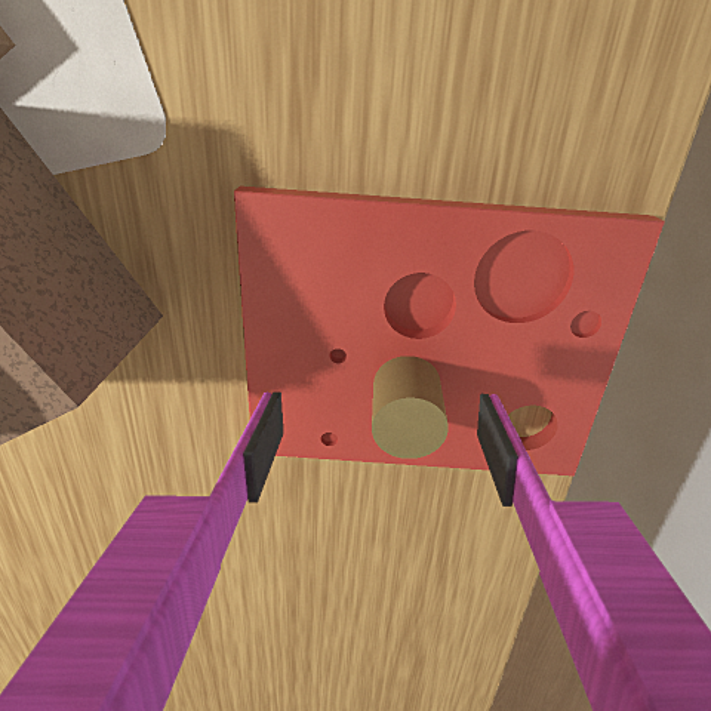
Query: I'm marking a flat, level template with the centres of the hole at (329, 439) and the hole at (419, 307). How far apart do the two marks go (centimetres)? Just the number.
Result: 8
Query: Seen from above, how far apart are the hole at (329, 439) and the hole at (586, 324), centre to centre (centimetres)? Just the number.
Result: 13
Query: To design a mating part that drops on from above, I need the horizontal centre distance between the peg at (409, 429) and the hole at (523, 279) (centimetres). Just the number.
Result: 7
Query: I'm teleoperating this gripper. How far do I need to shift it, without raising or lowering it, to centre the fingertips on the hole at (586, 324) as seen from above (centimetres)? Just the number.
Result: 9
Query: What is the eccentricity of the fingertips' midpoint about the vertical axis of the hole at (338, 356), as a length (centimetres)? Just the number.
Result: 3
